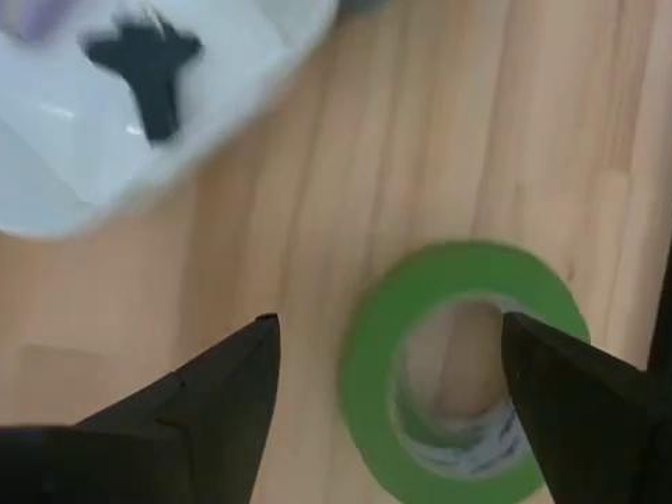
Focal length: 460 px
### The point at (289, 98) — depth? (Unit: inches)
Approximately 9.0 in

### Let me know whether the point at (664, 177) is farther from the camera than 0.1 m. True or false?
True

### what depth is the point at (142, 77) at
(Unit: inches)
Approximately 7.3 in

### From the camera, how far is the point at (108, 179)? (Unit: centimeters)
Approximately 21.2 cm

